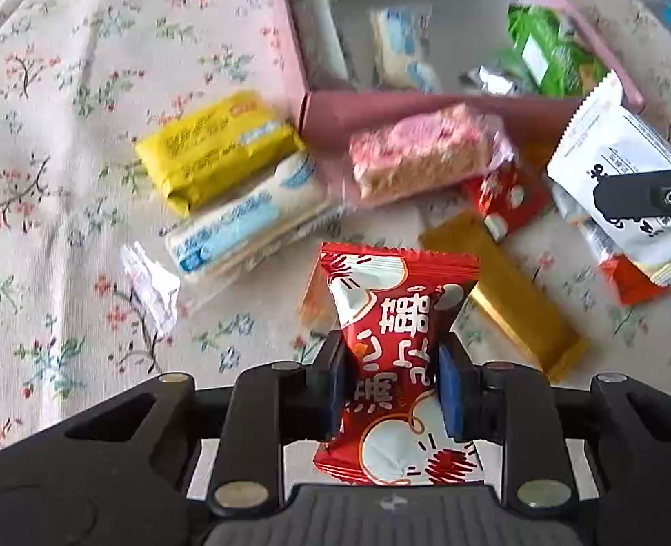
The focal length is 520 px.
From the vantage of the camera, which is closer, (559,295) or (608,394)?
(608,394)

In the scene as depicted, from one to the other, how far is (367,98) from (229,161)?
2.50 inches

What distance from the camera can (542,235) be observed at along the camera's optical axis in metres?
0.226

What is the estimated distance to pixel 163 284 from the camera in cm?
19.0

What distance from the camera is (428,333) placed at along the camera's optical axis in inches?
4.74

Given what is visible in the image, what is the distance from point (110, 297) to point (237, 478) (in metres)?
0.139

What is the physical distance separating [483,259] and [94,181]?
0.172 m

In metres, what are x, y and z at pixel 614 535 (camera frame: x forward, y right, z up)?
(0.049, 0.032, -0.032)

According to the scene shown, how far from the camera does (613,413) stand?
7.7cm

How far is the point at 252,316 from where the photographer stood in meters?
0.189

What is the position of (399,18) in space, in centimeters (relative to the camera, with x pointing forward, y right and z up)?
(26.1, 3.4, 14.2)

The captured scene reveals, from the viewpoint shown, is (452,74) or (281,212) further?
(452,74)

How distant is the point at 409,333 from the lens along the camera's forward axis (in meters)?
0.119

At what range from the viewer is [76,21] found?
0.835ft

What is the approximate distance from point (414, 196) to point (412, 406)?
0.124 metres

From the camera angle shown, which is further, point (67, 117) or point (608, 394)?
point (67, 117)

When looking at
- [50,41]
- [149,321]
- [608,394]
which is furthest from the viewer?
[50,41]

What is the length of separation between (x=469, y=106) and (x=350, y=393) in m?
0.143

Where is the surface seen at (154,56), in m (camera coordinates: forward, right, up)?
(0.247, -0.100, 0.113)

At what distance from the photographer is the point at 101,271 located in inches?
7.41

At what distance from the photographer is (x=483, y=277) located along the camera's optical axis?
0.662 feet

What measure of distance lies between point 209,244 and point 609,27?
1.200 ft

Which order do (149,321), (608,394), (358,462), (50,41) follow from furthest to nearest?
(50,41), (149,321), (358,462), (608,394)
